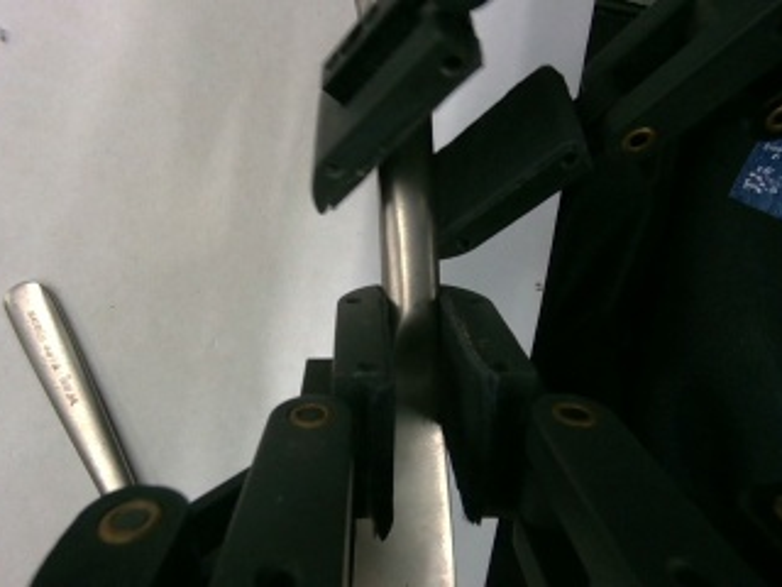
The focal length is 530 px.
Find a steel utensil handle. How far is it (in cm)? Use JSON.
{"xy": [32, 309], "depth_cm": 15.4}
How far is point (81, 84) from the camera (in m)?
0.160
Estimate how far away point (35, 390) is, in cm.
15.3
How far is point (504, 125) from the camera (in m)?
0.106
